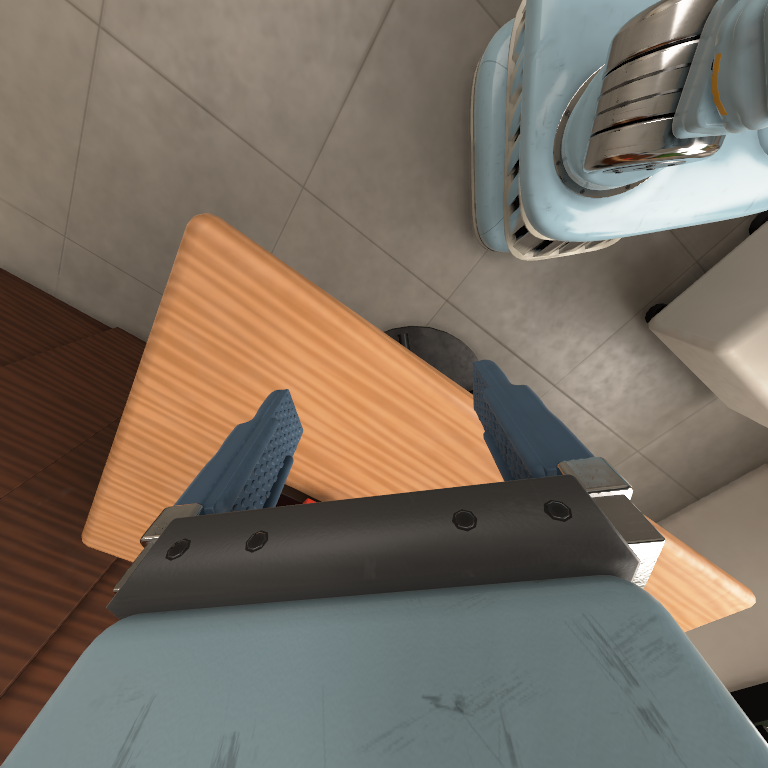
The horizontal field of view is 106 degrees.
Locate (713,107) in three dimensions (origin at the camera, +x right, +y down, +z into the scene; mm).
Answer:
(245, -206, 214)

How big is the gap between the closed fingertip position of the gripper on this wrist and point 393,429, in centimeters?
27.7

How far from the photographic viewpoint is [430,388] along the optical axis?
39.1 cm

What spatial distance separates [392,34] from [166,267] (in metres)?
0.98

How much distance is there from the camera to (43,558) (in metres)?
0.59

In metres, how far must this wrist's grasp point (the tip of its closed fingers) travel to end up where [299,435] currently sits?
0.05

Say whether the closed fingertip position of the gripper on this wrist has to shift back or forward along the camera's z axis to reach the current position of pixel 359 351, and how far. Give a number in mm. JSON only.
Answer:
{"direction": "forward", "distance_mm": 214}

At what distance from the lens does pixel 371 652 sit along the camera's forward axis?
0.04 m

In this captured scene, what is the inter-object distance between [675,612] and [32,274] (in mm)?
2175

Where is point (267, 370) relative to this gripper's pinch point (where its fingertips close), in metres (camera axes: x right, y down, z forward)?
(-0.155, -0.026, 0.229)

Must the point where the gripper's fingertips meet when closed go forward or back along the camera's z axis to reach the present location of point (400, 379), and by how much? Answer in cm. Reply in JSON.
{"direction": "forward", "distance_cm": 23.1}

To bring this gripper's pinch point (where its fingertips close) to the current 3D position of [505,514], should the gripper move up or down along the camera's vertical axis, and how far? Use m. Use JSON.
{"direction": "down", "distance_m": 0.018}

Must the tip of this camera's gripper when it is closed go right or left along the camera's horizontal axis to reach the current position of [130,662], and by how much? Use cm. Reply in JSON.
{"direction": "left", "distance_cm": 3.8}

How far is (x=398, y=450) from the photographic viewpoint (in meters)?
0.44

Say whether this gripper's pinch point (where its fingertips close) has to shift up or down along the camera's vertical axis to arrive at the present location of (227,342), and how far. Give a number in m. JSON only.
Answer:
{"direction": "up", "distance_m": 0.060}

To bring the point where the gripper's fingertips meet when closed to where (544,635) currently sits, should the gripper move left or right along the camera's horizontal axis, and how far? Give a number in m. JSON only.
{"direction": "right", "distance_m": 0.023}

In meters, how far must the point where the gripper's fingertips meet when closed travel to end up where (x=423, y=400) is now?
0.25

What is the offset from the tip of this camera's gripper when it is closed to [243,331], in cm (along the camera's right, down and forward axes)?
(-17.4, -7.3, 20.4)

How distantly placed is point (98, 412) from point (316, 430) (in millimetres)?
864

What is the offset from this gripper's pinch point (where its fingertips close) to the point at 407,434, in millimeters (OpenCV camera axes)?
(36, 68, 274)
